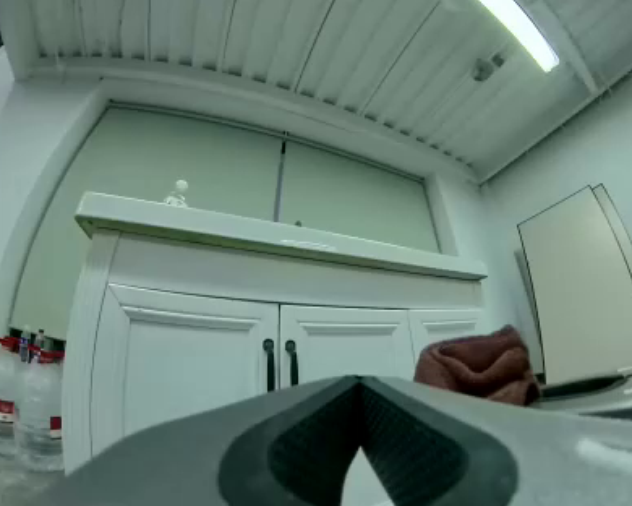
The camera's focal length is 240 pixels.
> distance from camera to point (373, 263)? Give it in centimetres. No need to be exact.
53
> The cloth seen at (477, 365) is how far from the camera? Give it in centimetres. No need to be exact.
10
> Tell me how far it is between point (245, 351) and the cabinet doors seen at (183, 359). Give it in centimetres. No need to be exact.
10
> If I'm looking through this camera, how far away is point (156, 354)? Give it in centimetres. No need to be exact.
34
